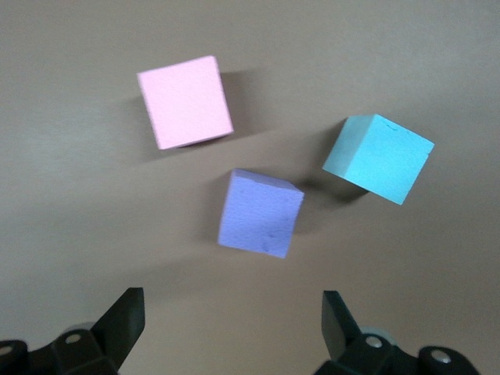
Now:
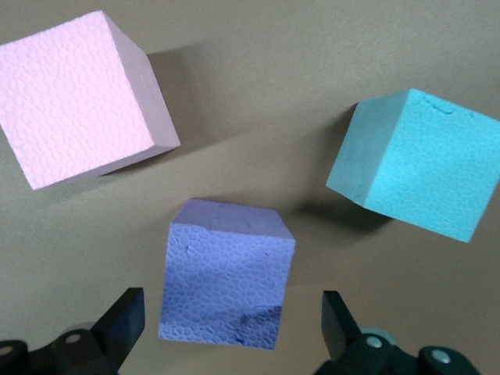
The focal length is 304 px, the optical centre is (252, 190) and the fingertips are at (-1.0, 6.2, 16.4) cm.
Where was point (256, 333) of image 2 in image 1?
[275, 246]
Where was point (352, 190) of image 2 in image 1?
[338, 169]
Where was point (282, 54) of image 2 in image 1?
[303, 81]
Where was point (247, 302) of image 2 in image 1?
[272, 227]
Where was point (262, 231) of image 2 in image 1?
[284, 187]
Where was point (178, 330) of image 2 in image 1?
[231, 240]
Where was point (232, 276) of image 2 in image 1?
[265, 211]
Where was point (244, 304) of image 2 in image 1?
[270, 228]
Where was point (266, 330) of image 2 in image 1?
[281, 245]
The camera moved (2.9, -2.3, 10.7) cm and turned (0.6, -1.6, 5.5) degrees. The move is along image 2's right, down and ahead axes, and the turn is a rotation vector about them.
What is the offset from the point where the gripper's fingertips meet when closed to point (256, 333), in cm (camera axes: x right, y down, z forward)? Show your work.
Same point in image 1: (275, 246)
Lens distortion: small
Without the rotation = (275, 246) rotated by (-0.6, 1.6, -5.5) degrees = (289, 247)
Disparity in y = 247 − 333 = -86 px
Pixels from centre = 247 − 190 = 57 px
Depth = (focal length × move down − pixels from centre × move ahead) / disparity = (304 × (-2.3) − 57 × 10.7) / (-86) = (-699.2 − 609.9) / (-86) = -1309.1 / (-86) = 15.2 cm
Right of the camera = (x − centre x) × depth / focal length = (256 − 252) × 15.2 / 304 = 0.2 cm
Down from the camera = (y − centre y) × depth / focal length = (333 − 190) × 15.2 / 304 = 7.1 cm
Offset = (right, down, depth) − fingertips = (0.2, 7.1, 15.2) − (-1.0, 6.2, 16.4) = (1.2, 0.9, -1.2) cm
Between the fingers? yes
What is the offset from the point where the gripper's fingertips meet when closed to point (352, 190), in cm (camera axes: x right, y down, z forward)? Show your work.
Same point in image 1: (338, 169)
Lens distortion: small
Without the rotation = (338, 169) rotated by (-0.6, 1.6, -5.5) degrees = (345, 163)
Disparity in y = 163 − 190 = -27 px
Pixels from centre = 163 − 190 = -27 px
Depth = (focal length × move down − pixels from centre × move ahead) / disparity = (304 × (-2.3) − (-27) × 10.7) / (-27) = (-699.2 − (-288.9)) / (-27) = -410.3 / (-27) = 15.2 cm
Right of the camera = (x − centre x) × depth / focal length = (352 − 252) × 15.2 / 304 = 5.0 cm
Down from the camera = (y − centre y) × depth / focal length = (190 − 190) × 15.2 / 304 = 0.0 cm
Offset = (right, down, depth) − fingertips = (5.0, 0.0, 15.2) − (-1.0, 6.2, 16.4) = (6.0, -6.2, -1.2) cm
Between the fingers? no
